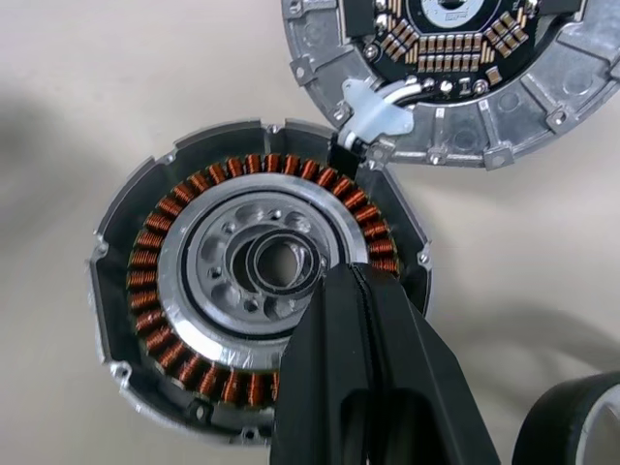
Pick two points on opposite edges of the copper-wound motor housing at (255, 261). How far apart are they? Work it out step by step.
Real size ≈ 9.2 cm
Endpoints: (114, 378), (375, 163)
Apparent size = sqrt((375 - 114)^2 + (378 - 163)^2) = 338 px
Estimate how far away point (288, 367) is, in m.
0.064
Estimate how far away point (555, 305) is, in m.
0.129
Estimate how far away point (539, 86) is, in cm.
9.6
